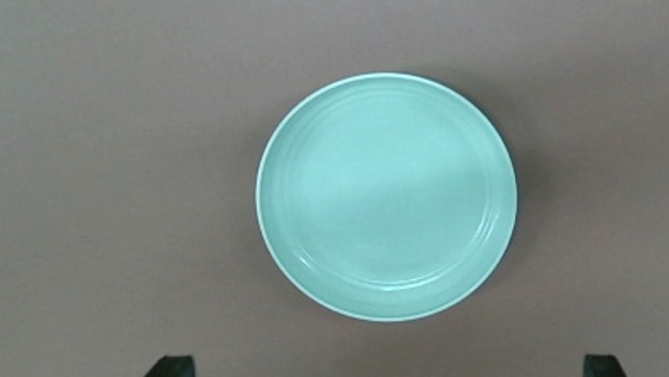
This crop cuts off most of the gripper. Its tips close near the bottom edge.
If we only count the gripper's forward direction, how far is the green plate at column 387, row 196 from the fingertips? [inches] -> Approximately 14.0 in.
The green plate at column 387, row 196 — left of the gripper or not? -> Yes
